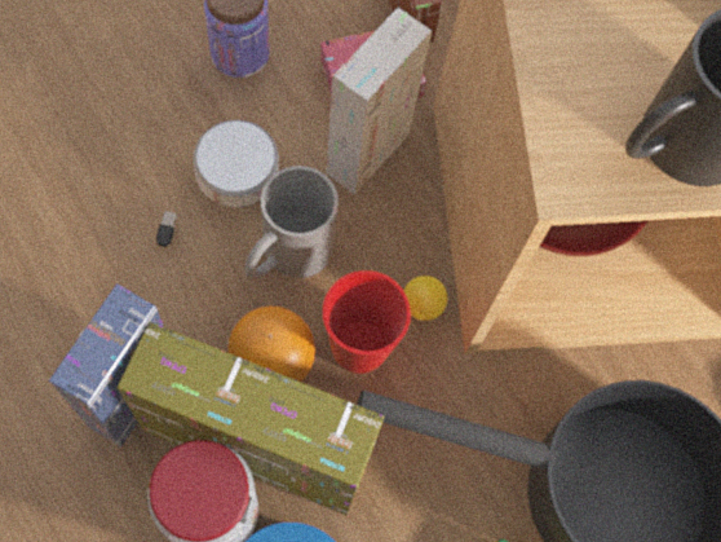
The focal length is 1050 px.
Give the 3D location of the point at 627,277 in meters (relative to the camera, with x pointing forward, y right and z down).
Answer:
(1.052, 0.263, 0.006)

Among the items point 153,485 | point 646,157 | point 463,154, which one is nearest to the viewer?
point 646,157

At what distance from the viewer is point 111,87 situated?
3.620ft

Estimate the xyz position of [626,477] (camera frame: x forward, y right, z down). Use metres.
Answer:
(0.989, 0.245, 0.190)

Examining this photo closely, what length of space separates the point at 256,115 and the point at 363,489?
401 mm

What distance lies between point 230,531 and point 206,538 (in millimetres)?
25

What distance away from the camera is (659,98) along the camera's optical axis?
2.325 feet

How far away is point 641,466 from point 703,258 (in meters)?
0.221

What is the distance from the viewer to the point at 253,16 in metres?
1.020

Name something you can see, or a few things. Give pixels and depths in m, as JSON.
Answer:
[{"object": "cup", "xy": [365, 320], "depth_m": 1.022}, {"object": "ball", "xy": [425, 298], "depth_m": 0.998}]

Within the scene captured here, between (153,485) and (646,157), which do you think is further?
(153,485)

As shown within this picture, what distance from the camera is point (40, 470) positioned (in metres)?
0.962

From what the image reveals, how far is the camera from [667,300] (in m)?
1.046

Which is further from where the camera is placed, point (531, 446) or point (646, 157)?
point (531, 446)

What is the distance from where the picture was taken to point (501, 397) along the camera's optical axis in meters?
1.013

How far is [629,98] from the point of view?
0.754 m

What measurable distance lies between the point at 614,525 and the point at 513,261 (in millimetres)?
317

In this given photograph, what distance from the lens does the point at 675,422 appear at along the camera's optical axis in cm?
98.2
